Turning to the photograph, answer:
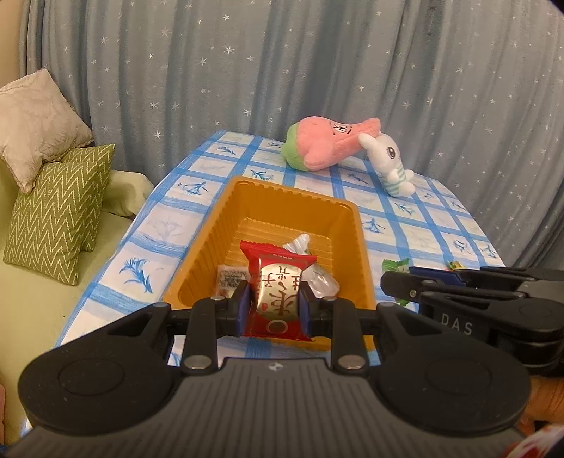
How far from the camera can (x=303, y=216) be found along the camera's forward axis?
0.440m

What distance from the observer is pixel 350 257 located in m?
0.356

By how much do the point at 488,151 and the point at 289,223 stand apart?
2.903 ft

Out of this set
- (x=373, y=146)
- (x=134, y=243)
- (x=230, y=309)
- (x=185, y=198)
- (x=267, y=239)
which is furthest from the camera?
(x=373, y=146)

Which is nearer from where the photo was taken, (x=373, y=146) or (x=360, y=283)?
(x=360, y=283)

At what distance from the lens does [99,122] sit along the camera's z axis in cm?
83.4

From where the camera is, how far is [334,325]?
0.081 metres

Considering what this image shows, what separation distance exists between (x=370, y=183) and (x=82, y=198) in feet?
2.721

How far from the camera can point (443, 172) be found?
2.799 feet

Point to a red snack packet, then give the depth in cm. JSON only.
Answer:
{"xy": [278, 295], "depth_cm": 13.8}

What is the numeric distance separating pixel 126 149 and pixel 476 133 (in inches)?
54.87

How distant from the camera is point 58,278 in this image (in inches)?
22.58

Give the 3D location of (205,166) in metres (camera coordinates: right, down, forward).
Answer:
(-0.157, -0.127, 0.574)

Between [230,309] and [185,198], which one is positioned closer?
[230,309]

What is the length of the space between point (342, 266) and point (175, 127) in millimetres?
779

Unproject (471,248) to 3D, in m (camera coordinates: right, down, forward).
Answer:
(0.469, 0.062, 0.495)

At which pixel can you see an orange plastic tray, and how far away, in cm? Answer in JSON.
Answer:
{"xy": [282, 197], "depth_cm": 43.2}

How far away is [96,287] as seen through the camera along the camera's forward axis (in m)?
0.279

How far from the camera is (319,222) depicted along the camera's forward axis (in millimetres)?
442
